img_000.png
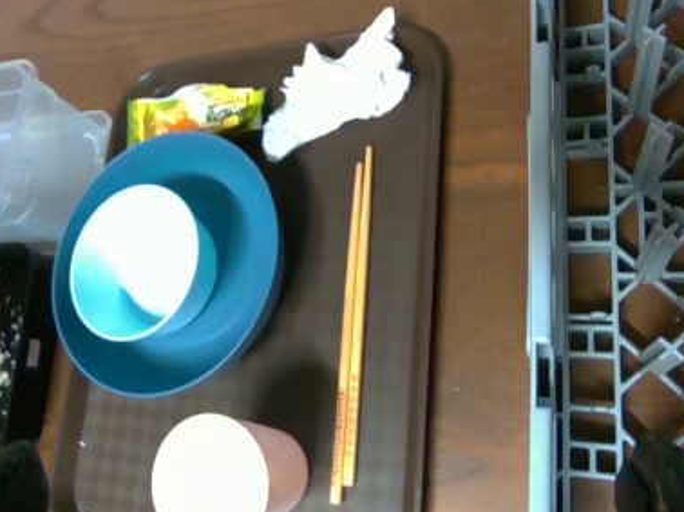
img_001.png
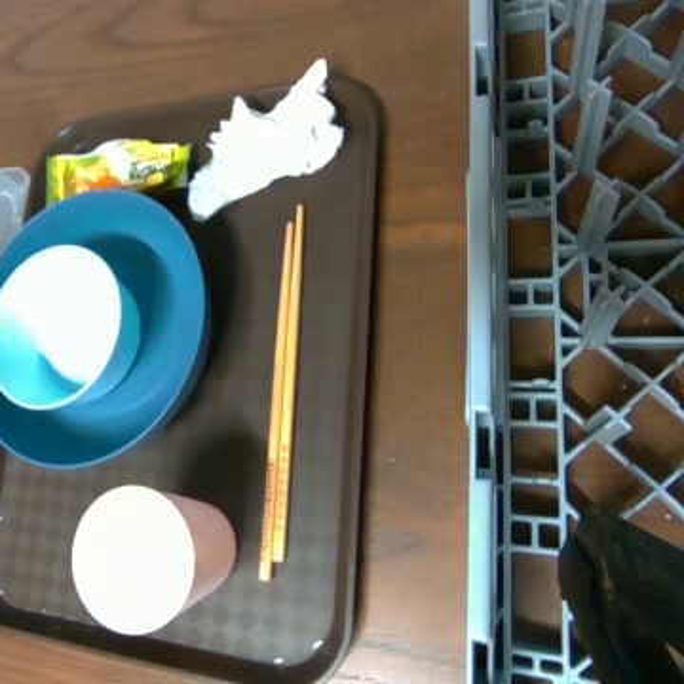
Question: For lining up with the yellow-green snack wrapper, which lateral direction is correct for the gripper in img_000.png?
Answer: left

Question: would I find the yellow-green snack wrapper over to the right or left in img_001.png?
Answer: left

